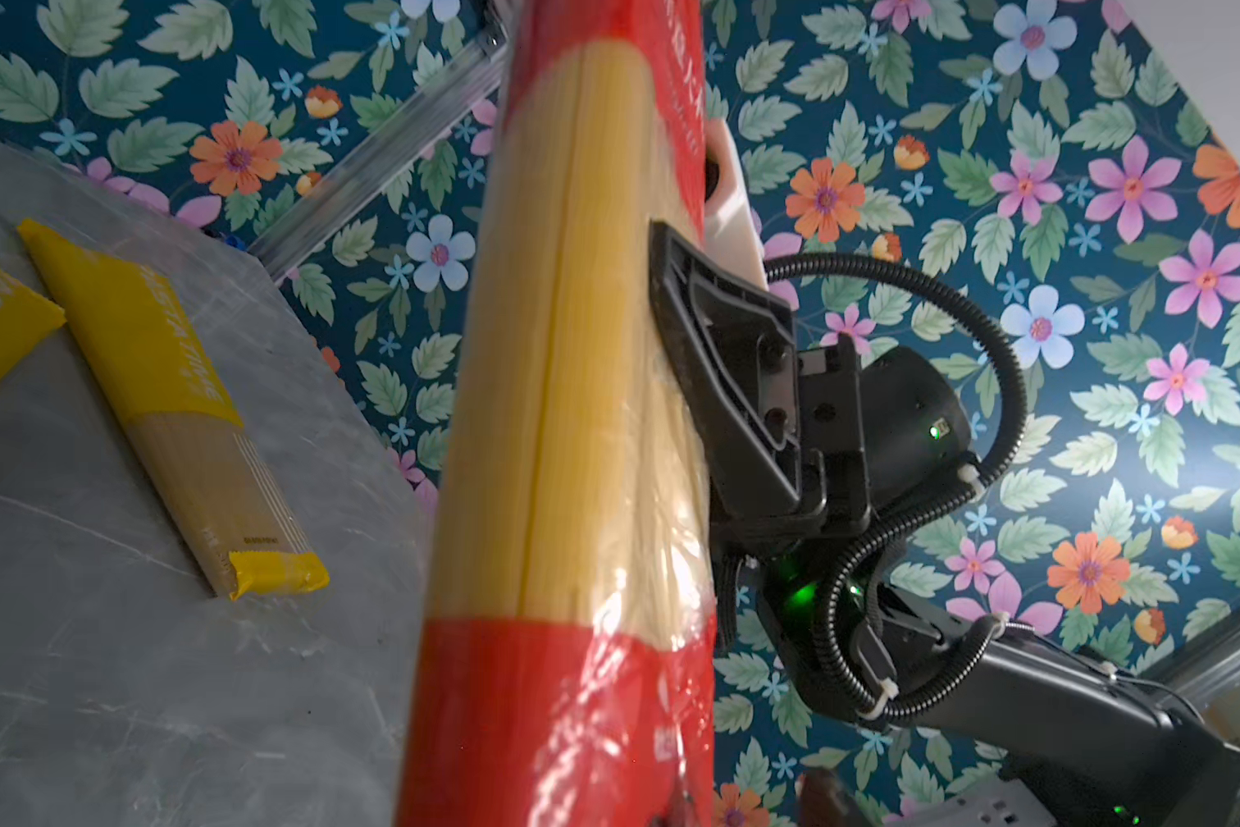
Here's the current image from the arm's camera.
The object referred to as the yellow pack seen at (129, 322) is roughly 264 mm long.
The width across the yellow pack seen at (129, 322) works out to 74 mm.
From the viewpoint of this photo, the yellow pack seen at (129, 322) is 373 mm away.
